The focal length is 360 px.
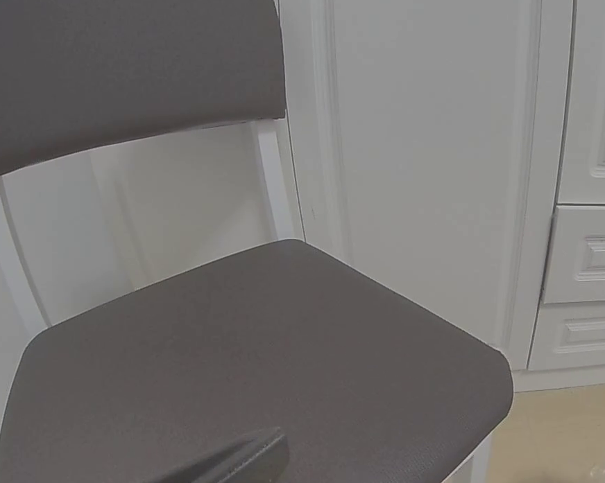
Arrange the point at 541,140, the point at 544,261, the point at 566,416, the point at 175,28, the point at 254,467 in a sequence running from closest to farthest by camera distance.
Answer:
the point at 254,467 < the point at 175,28 < the point at 541,140 < the point at 544,261 < the point at 566,416

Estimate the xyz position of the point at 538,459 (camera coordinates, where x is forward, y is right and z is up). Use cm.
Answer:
(49.1, 40.0, -41.2)

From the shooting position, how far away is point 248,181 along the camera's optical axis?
0.586 metres

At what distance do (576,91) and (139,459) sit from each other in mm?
613

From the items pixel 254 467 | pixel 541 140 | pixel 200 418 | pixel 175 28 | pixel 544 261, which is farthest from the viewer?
pixel 544 261

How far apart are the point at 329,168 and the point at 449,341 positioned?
35.1 cm

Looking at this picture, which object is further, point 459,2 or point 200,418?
point 459,2

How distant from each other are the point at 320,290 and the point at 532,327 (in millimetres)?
451

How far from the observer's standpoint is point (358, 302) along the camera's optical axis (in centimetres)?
33.2

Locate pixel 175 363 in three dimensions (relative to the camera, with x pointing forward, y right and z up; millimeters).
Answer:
(300, -109, -97)

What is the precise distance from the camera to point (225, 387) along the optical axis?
263 millimetres

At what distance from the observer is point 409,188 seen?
0.519 metres

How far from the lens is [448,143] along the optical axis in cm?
47.3

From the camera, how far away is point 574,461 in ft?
1.488

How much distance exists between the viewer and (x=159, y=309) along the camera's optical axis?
0.387m

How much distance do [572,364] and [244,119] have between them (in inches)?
29.21

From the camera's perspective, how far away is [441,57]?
428mm

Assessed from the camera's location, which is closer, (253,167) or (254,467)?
(254,467)

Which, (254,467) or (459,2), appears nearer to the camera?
(254,467)

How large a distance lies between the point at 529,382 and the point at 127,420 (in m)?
0.725

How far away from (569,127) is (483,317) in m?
0.360

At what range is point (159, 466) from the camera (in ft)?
0.690

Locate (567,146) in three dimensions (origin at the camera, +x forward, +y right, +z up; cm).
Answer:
(41.3, 36.9, 14.8)
